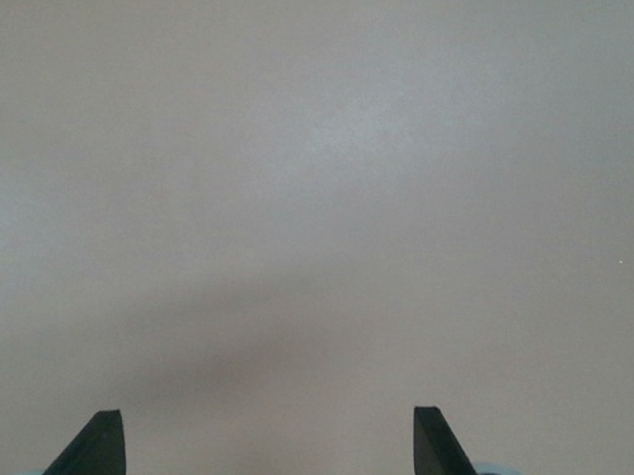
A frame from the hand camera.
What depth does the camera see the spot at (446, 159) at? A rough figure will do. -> 66 cm
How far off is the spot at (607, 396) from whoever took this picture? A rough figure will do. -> 69 cm
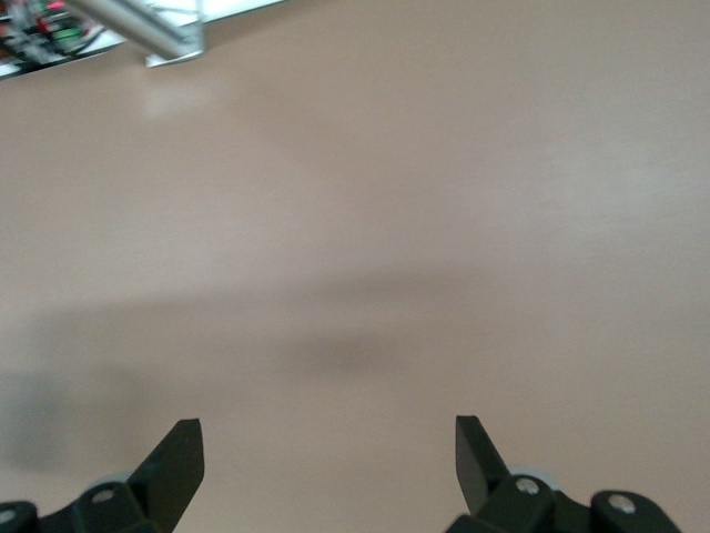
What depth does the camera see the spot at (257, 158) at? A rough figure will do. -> 57 cm
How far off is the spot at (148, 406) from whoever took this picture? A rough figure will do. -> 63 cm
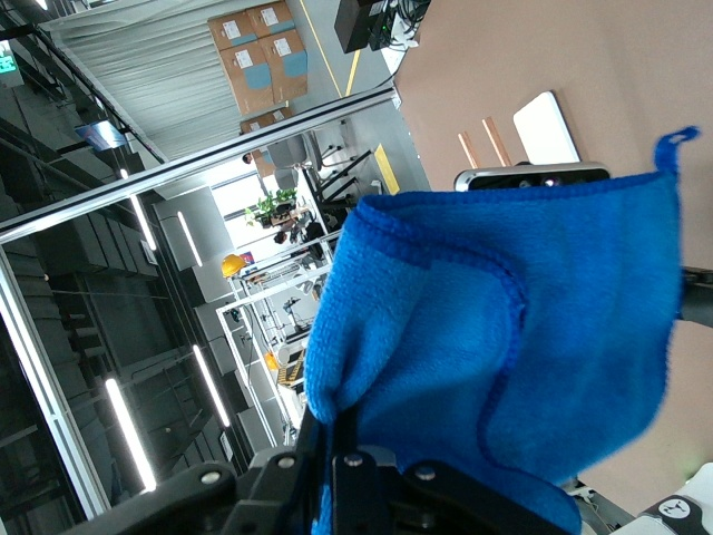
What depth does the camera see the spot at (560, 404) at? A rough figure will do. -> 17 cm
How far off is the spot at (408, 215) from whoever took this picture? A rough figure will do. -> 15 cm
